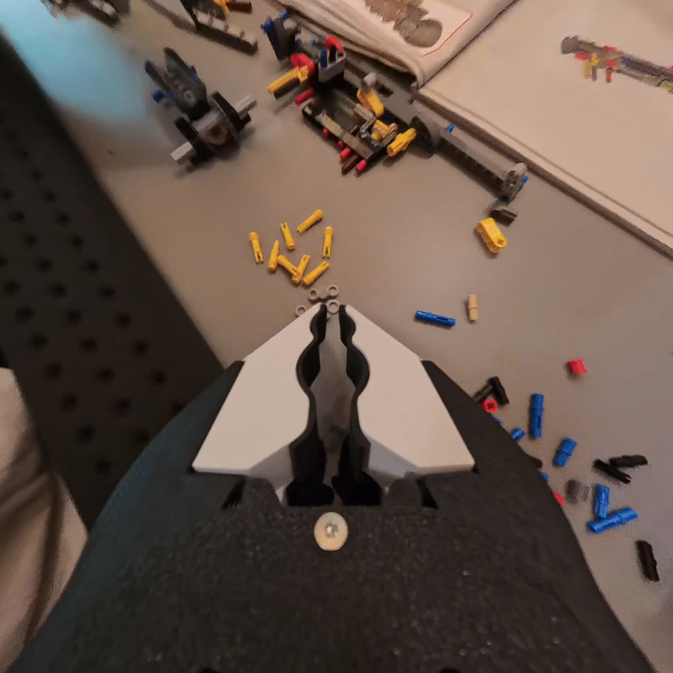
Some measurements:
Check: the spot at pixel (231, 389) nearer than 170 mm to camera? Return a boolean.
True

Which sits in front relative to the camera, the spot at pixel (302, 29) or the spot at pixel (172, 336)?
spot at pixel (172, 336)

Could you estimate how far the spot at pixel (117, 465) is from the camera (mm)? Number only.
148

